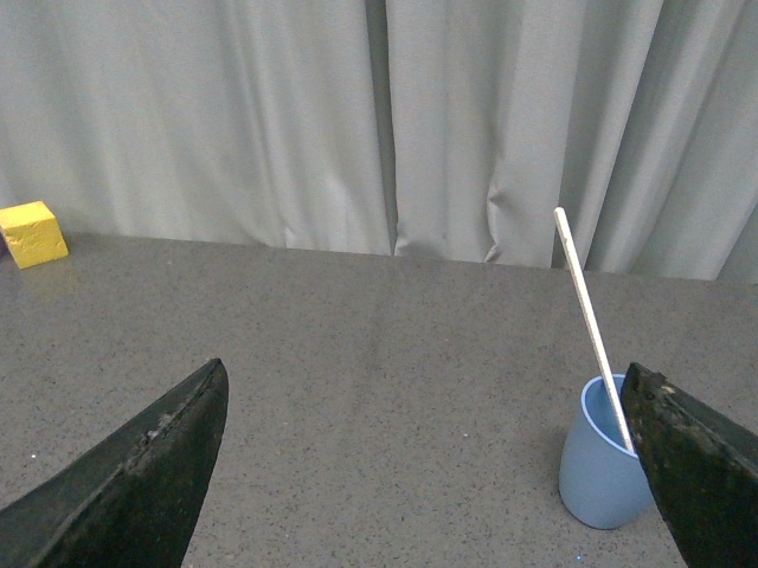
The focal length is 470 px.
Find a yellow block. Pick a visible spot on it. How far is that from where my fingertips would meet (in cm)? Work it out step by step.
Where the fingertips would meet: pixel (426, 376), depth ≈ 10.2 cm
Yellow block: pixel (32, 232), depth ≈ 60.7 cm
Ahead = object depth - fingertip depth = 60.7 - 10.2 = 50.5 cm
Right of the fingertips ≈ -45.8 cm
Down from the fingertips ≈ -9.4 cm
Straight-line distance = sqrt(ahead^2 + right^2 + down^2) = sqrt(50.5^2 + (-45.8)^2 + (-9.4)^2) = 68.8 cm
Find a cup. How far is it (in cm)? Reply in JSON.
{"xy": [598, 468], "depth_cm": 32.4}
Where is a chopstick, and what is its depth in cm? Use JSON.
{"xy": [589, 312], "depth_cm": 32.1}
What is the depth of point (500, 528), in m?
0.364
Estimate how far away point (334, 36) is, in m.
0.532
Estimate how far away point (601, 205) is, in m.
0.643
